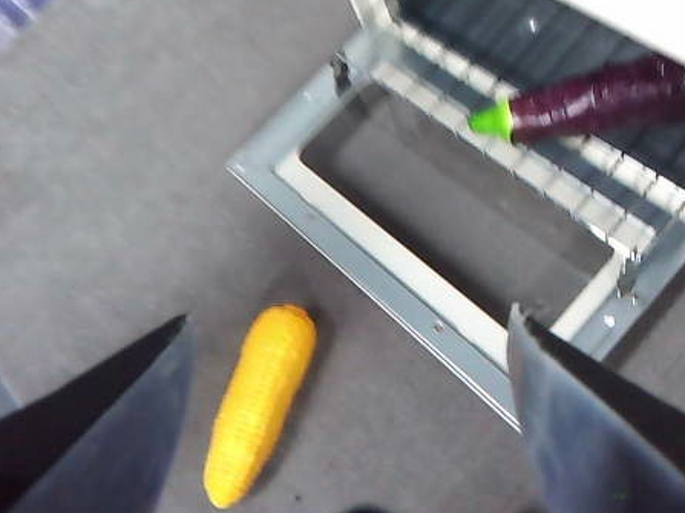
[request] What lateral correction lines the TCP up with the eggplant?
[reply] Around 14.0 centimetres to the right.
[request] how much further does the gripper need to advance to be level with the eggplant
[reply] Something like 26.5 centimetres.
